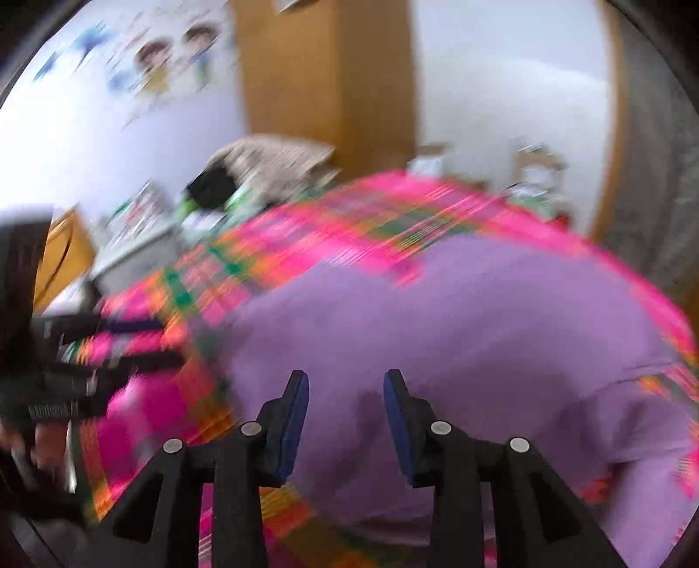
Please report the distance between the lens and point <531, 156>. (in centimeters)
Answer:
75.3
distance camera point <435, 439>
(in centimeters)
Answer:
7.0
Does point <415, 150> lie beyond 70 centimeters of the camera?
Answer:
Yes.
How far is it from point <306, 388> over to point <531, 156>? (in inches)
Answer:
46.5
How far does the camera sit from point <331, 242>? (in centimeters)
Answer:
34.2
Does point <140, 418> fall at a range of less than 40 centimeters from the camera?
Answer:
Yes.
